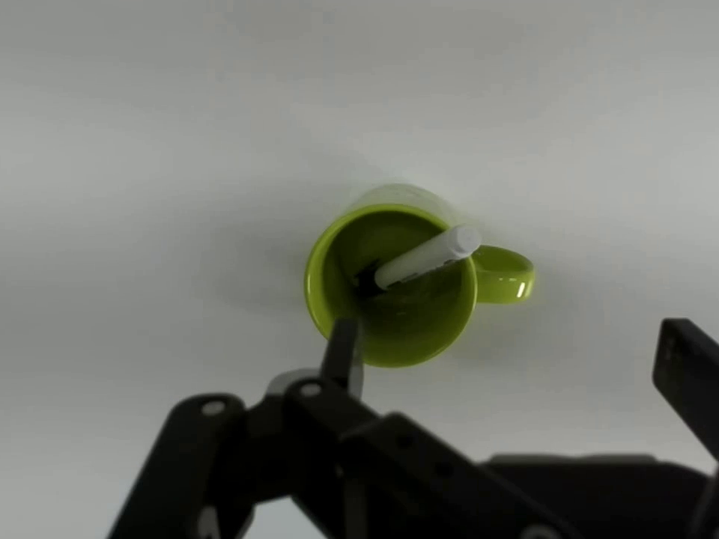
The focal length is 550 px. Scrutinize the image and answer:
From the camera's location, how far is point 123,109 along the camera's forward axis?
1.193 feet

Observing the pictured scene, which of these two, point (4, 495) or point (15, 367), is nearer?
point (15, 367)

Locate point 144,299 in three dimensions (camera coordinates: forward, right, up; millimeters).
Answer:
(399, -149, -21)

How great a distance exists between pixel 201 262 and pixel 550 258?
0.236m

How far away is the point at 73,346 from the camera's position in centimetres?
41.5

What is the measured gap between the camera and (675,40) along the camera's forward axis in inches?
12.28

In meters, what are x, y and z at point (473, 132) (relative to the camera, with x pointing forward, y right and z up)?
(0.340, 0.072, 0.086)

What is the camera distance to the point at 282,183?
36.4 cm

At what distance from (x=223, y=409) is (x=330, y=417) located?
0.82 inches

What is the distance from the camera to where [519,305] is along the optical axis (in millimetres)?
367

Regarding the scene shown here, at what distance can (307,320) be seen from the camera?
0.389m

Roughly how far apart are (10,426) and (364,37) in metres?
0.385

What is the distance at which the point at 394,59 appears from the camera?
335 millimetres

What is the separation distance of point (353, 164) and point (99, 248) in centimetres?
18.4

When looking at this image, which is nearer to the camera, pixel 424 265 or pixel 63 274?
pixel 424 265

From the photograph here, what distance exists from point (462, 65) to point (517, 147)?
60 millimetres

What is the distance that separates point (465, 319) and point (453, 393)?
0.463 feet

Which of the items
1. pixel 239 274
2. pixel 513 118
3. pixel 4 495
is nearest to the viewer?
pixel 513 118

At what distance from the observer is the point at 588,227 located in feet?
1.138

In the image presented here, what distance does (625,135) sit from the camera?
329mm

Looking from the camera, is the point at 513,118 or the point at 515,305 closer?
the point at 513,118

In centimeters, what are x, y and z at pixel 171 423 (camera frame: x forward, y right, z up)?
(10.7, -3.5, -2.9)

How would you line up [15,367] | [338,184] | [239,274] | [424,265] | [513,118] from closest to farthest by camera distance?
[424,265]
[513,118]
[338,184]
[239,274]
[15,367]
